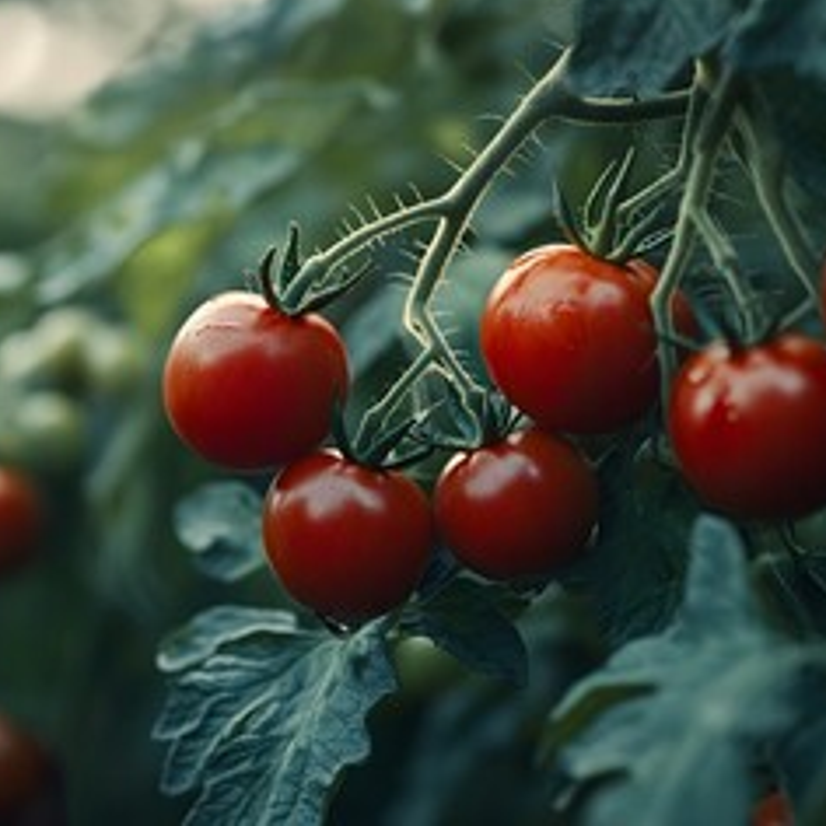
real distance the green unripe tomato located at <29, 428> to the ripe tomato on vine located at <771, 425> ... 42.7 cm.
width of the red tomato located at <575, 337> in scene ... 3.2 cm.
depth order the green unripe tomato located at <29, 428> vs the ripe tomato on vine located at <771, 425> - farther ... The green unripe tomato.
